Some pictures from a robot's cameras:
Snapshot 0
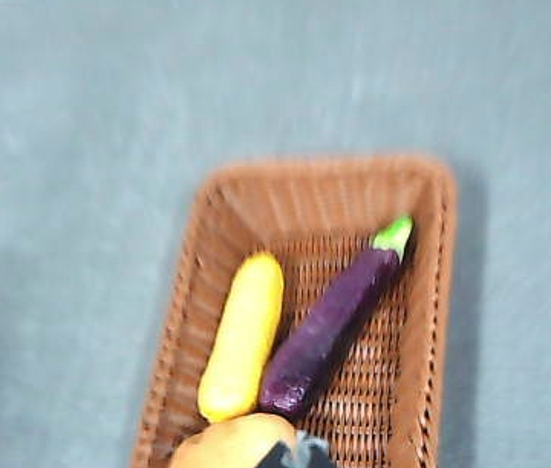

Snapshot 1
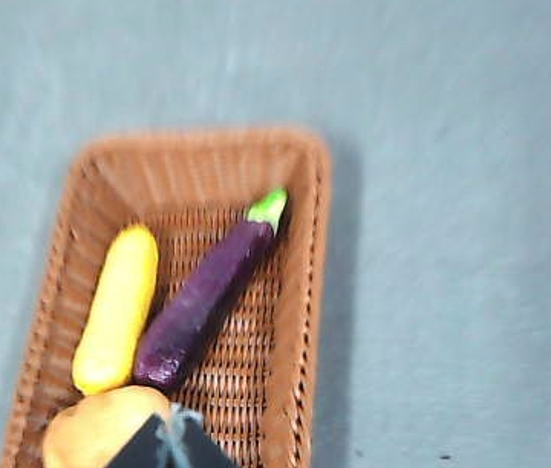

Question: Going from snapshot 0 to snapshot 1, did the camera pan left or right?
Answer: Right

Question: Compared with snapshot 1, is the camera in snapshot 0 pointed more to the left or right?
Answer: Left

